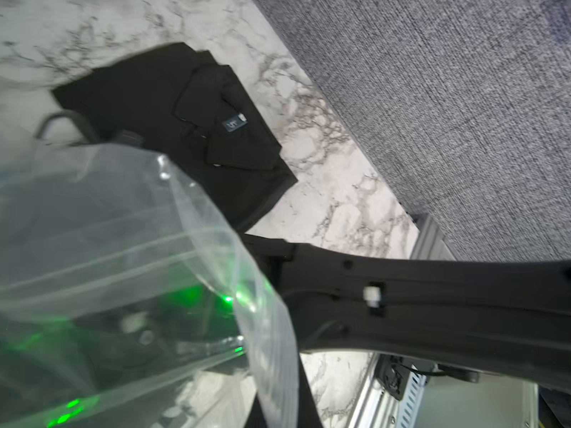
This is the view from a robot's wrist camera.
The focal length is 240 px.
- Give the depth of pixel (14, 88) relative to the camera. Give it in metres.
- Roughly 0.244 metres
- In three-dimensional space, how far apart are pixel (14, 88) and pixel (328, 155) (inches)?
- Roughly 17.5 inches
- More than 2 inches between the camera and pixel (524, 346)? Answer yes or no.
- Yes
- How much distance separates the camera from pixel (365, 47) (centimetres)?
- Roughly 49.6 centimetres
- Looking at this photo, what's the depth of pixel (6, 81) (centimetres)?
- Roughly 24.2 centimetres
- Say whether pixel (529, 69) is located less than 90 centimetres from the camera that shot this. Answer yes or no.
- Yes
